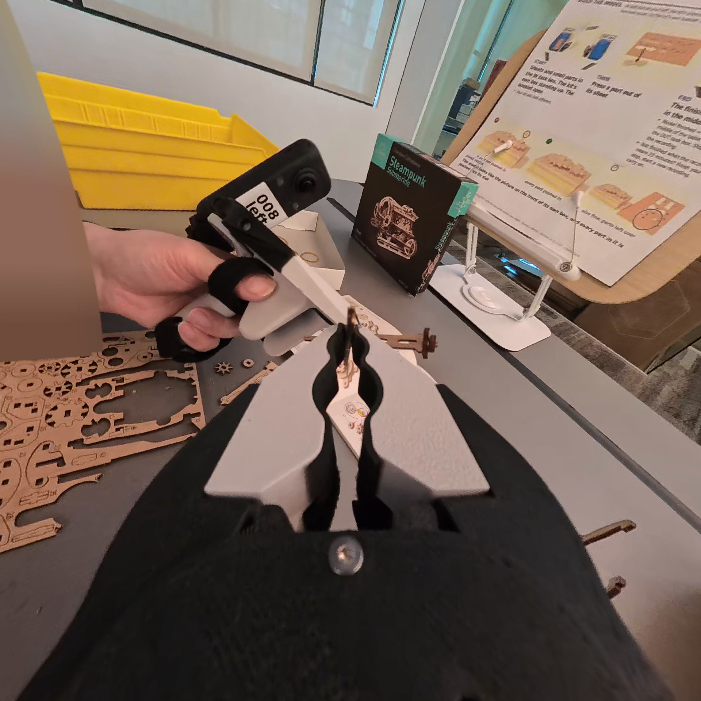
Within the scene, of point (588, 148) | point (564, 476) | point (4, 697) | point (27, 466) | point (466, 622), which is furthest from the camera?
point (588, 148)

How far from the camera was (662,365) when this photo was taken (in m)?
2.18

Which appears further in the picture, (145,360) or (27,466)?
(145,360)

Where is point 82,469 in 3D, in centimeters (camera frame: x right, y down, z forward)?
(-17.4, 7.7, 19.1)

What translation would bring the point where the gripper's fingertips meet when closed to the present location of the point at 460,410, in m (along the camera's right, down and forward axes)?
(0.034, 0.030, -0.068)

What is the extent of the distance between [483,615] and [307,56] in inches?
136.93

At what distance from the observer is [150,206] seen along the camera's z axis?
17.16 inches

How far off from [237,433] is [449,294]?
19.56 inches

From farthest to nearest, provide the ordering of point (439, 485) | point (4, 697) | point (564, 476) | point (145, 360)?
point (564, 476) → point (145, 360) → point (4, 697) → point (439, 485)

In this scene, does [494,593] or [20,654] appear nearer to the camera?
[494,593]

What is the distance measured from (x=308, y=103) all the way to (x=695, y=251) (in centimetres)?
321.1

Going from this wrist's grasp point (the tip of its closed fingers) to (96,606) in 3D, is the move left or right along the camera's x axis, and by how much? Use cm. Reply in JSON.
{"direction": "left", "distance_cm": 4.0}

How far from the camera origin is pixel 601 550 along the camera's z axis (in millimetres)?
260

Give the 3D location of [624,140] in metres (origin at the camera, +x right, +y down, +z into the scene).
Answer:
(0.306, -0.235, 0.328)

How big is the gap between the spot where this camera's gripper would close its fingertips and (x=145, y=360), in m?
0.21

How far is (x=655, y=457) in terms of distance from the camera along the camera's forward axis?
0.37 m

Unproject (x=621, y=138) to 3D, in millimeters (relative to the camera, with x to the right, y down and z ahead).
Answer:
(304, -238, 329)

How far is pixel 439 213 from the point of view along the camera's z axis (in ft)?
1.31

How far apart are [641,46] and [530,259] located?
0.24 meters

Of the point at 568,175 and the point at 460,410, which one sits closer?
the point at 460,410

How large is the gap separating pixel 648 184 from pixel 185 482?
1.577ft

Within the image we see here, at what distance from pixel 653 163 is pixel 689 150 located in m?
0.03

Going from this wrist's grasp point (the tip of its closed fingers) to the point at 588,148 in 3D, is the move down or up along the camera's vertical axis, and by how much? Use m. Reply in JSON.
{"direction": "up", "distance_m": 0.227}

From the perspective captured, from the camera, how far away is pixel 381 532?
2.07 inches

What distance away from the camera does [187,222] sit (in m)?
0.45

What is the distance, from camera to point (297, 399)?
8.9 centimetres

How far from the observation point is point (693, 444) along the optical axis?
411 mm
